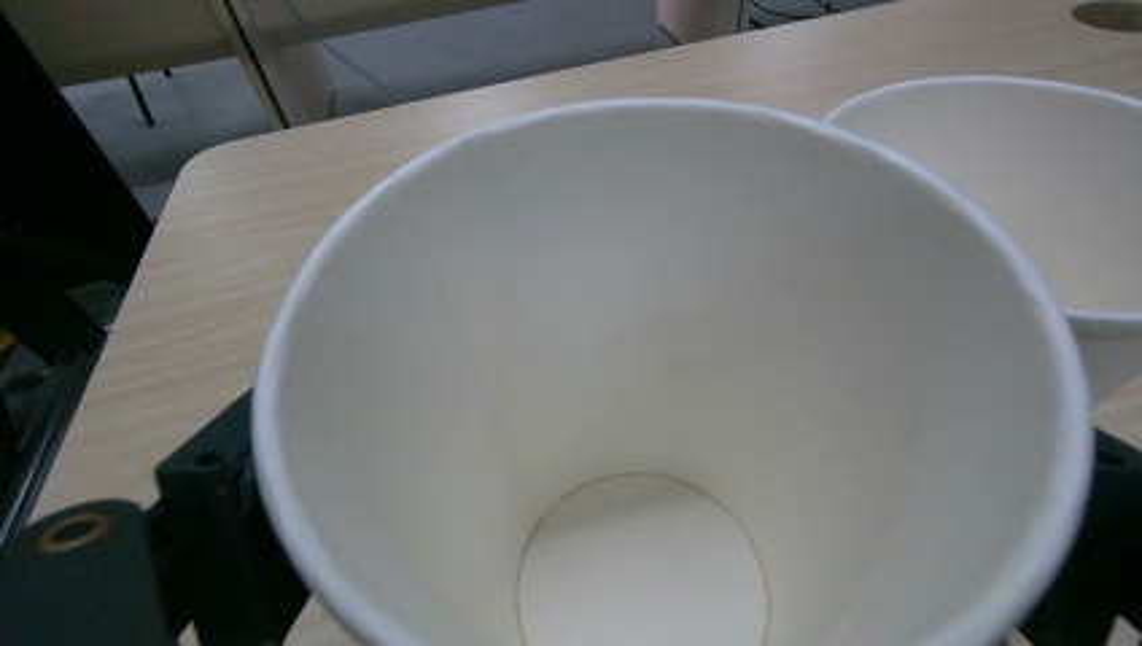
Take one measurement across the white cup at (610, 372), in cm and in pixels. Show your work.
Actual size ≈ 8.7 cm
Edges: (259, 372), (1081, 372)
Size in the image = 1081 - 259 = 822 px
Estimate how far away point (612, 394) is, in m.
0.144
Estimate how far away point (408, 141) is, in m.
0.326
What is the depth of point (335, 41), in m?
2.128
